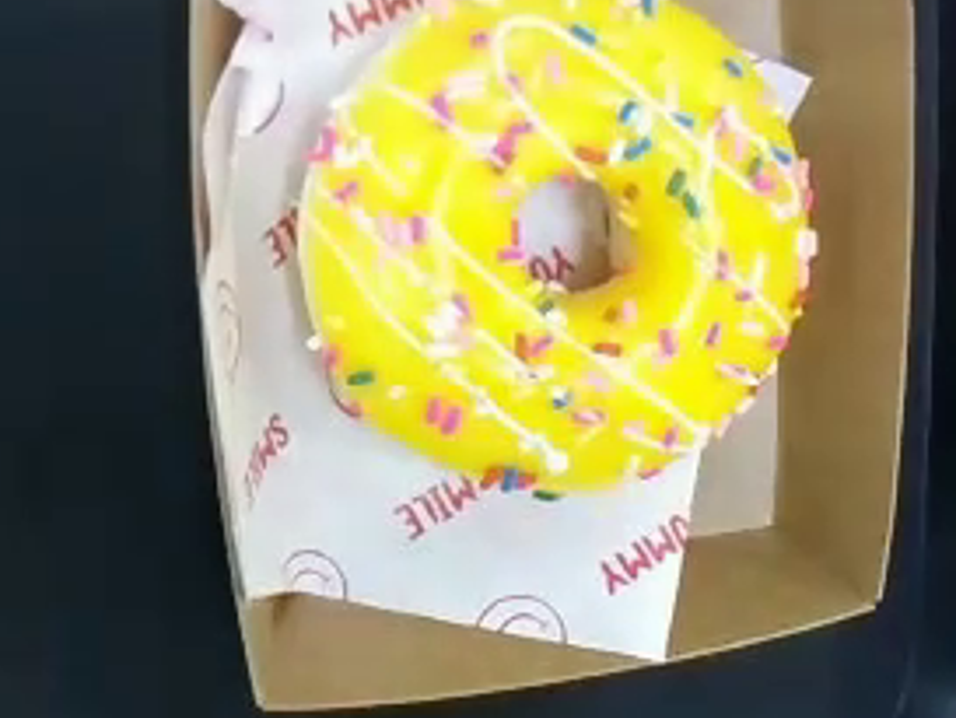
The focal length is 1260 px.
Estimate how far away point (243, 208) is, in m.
0.20
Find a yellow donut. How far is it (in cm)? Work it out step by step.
Location: (520, 383)
Endpoints: (372, 422), (741, 53)
Apparent size = sqrt((741 - 372)^2 + (422 - 53)^2) = 522 px
Physical size ≈ 9.1 cm
Depth = focal length * physical size / apparent size = 1260 * 9.1 / 522 = 22.0 cm
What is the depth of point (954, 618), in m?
0.30
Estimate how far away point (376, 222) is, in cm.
19.9
